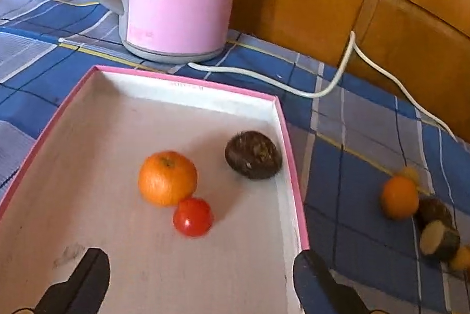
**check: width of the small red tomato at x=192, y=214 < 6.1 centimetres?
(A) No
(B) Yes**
B

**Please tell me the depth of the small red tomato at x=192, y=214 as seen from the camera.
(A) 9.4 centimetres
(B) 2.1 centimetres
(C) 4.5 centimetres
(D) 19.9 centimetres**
D

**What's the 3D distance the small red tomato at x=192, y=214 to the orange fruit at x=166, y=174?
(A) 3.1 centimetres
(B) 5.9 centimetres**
A

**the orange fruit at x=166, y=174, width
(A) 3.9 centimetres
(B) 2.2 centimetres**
A

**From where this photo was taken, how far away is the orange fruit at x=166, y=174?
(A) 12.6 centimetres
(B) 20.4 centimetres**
B

